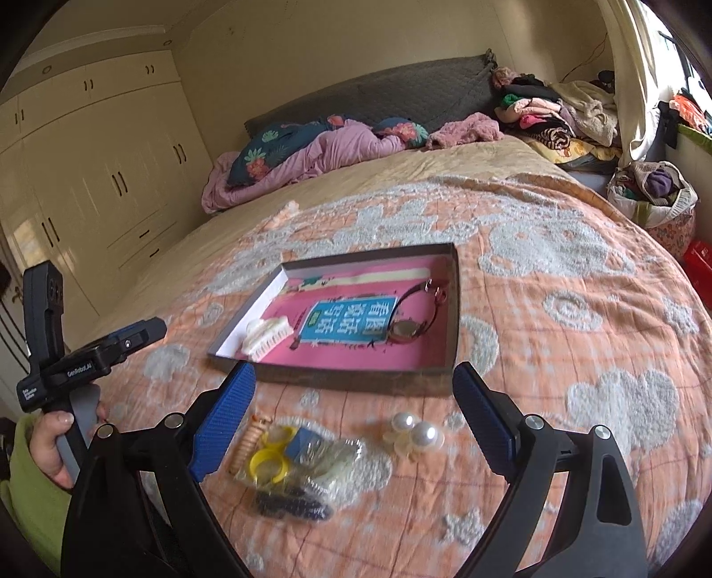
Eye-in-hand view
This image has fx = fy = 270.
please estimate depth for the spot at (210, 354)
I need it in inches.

12.4

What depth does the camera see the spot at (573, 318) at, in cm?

22.9

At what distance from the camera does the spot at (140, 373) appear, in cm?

39.3

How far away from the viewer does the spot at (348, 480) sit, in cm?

19.3

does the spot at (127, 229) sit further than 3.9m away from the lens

nope

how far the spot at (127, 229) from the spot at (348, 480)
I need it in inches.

98.5

